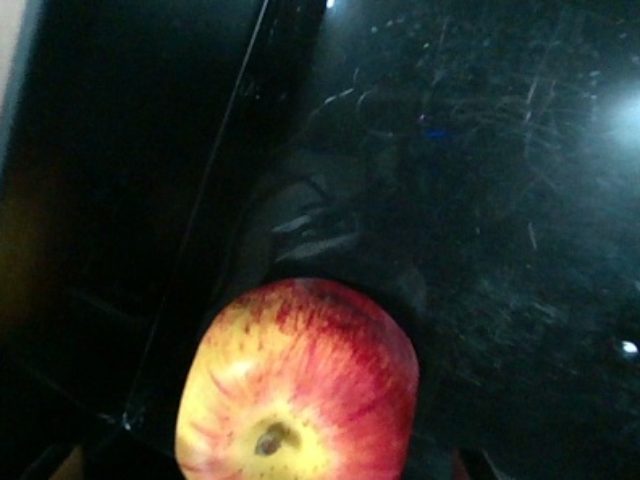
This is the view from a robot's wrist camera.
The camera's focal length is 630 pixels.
> I'd like to know which is nearer the camera: the point at <322, 138> or the point at <113, 183>.
1. the point at <113, 183>
2. the point at <322, 138>
1
> At what distance from the camera does the point at <277, 157> appear?
1. 31.4 cm
2. 48.0 cm
3. 73.6 cm
4. 20.5 cm
4
> Give me the depth of the point at <214, 267>.
1. 21.6 cm
2. 35.9 cm
1
> Is the point at <569, 377> less than 10 cm away from where the picture was taken?
1. No
2. Yes
1
> Estimate depth: the point at <218, 438>.
1. 75.9 cm
2. 15.7 cm
3. 34.6 cm
2
> Measure the point at <555, 324> to the point at <322, 138>, straight line.
1. 9.3 cm
2. 17.5 cm
1
> Depth estimate for the point at <555, 324>, please.
1. 5.6 cm
2. 3.0 cm
3. 19.5 cm
4. 10.5 cm
3
